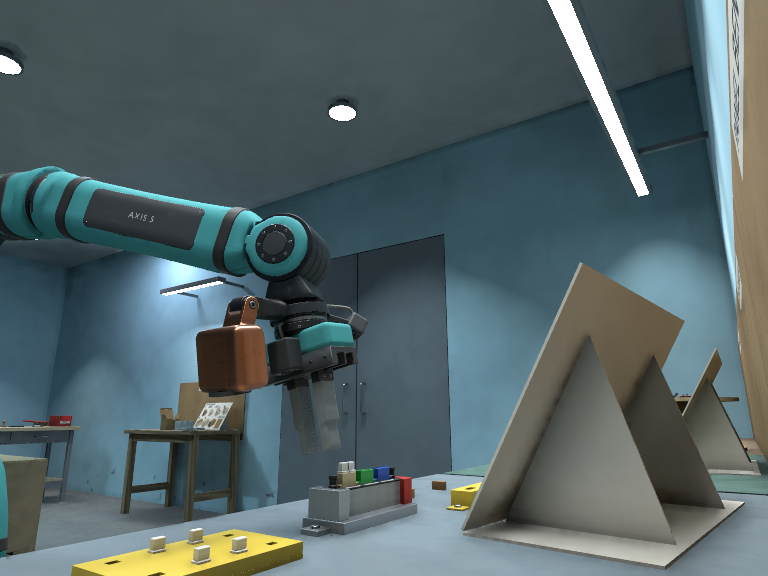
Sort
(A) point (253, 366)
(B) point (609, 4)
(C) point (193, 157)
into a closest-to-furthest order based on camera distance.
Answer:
(A) point (253, 366) < (B) point (609, 4) < (C) point (193, 157)

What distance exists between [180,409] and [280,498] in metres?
1.79

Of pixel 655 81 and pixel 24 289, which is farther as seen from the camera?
pixel 24 289

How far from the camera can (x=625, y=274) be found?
11.173ft

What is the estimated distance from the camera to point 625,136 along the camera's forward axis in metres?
2.52

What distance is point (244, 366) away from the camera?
48.3cm

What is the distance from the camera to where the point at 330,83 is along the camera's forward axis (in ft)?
11.83

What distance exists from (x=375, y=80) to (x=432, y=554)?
3547mm

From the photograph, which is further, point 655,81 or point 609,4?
point 655,81

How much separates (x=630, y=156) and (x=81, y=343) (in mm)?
7442

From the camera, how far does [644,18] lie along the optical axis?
302.4cm

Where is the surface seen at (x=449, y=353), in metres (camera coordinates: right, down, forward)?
(0.515, 0.515, 4.017)

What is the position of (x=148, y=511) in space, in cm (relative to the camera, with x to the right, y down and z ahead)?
(-237.9, 225.7, 516.4)

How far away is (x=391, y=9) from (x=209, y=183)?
288.7 cm

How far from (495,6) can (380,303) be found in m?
2.44

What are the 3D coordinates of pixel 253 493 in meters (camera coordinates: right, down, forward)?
(-1.246, 1.962, 4.882)

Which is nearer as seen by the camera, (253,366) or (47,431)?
(253,366)

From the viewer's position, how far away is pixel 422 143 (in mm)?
4399

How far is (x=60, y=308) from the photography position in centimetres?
784.0

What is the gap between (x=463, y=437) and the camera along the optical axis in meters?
3.81

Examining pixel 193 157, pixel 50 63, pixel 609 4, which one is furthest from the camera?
pixel 193 157

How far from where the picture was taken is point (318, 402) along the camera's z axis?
558 mm

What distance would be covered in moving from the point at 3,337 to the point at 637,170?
8.12 meters
